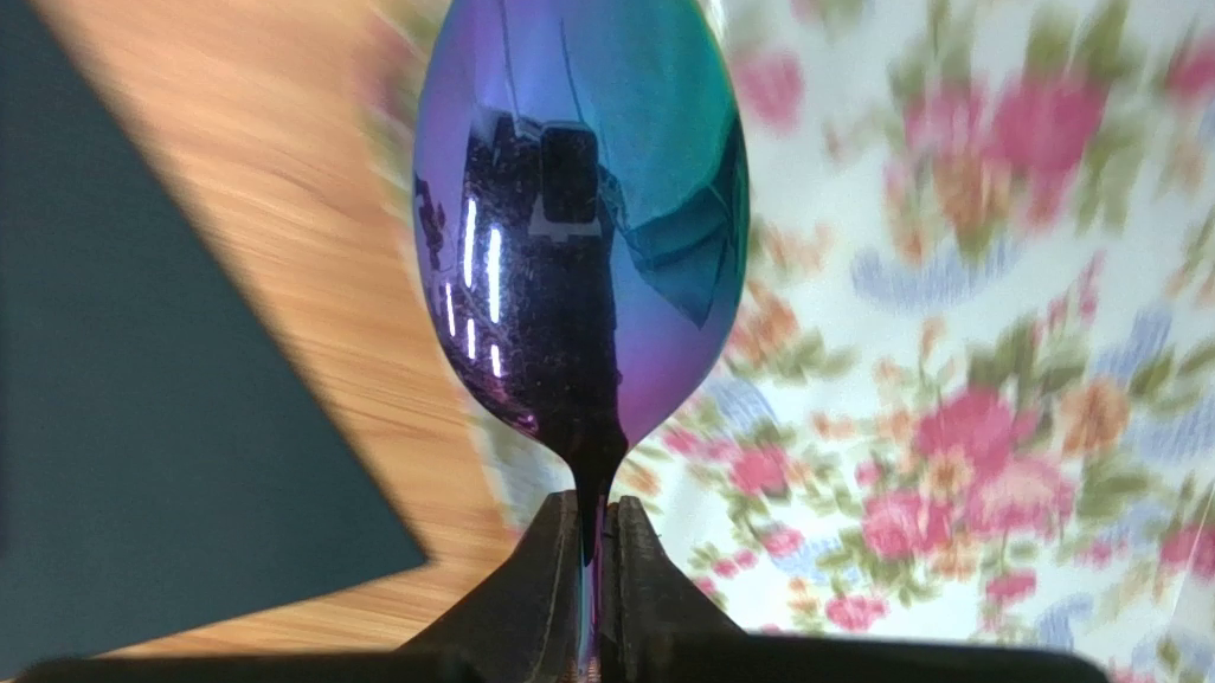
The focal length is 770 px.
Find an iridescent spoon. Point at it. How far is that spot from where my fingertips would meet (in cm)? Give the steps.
Where the fingertips would meet: at (583, 510), depth ≈ 14.9 cm
Iridescent spoon: at (578, 156), depth ≈ 9.9 cm
Ahead = object depth - fingertip depth = 9.9 - 14.9 = -5.0 cm
Right of the fingertips ≈ -0.1 cm
Down from the fingertips ≈ -5.2 cm
Total distance = √(ahead² + right² + down²) = √((-5.0)² + (-0.1)² + (-5.2)²) = 7.2 cm
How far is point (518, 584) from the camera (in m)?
0.10
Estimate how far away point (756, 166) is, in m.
0.17
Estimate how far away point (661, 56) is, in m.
0.10
